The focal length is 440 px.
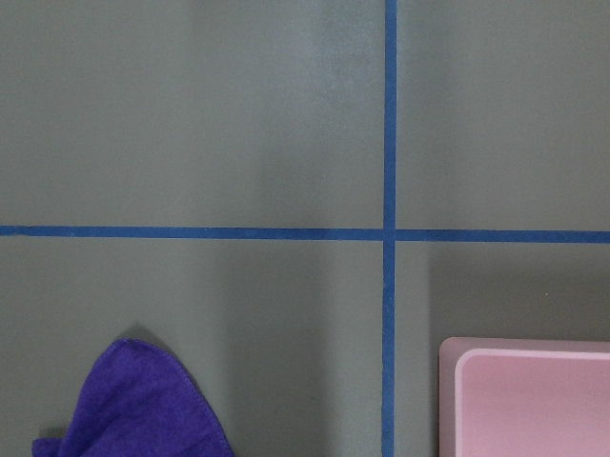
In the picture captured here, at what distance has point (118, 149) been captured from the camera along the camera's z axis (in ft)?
1.354

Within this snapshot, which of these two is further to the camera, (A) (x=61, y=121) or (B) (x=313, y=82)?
(A) (x=61, y=121)

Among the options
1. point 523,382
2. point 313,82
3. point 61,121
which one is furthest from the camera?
point 61,121

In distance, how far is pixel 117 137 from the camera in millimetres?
414

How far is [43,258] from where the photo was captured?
0.413m

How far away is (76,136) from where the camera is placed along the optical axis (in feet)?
1.374

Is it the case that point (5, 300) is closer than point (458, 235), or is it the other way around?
point (458, 235)

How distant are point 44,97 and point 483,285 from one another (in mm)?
441

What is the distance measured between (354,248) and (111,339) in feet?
0.771

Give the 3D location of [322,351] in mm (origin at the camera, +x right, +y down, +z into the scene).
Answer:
(14, 107, 376)

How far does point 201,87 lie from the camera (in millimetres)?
408

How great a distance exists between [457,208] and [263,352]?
207 millimetres

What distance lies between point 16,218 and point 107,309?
0.128m

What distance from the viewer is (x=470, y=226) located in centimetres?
37.0

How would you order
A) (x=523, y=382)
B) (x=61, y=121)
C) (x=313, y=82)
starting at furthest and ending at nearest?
(x=61, y=121)
(x=313, y=82)
(x=523, y=382)

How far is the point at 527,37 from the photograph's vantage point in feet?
1.240

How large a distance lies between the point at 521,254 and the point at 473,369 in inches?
4.04

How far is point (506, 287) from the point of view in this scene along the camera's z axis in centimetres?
36.3

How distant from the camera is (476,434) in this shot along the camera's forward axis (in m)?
0.352

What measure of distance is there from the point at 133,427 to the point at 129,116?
281 mm

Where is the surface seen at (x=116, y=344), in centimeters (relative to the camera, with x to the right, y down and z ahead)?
(-16.9, 10.5, 39.3)

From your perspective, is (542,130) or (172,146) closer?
(542,130)

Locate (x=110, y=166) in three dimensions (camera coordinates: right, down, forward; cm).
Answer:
(-18.3, -5.7, 41.2)
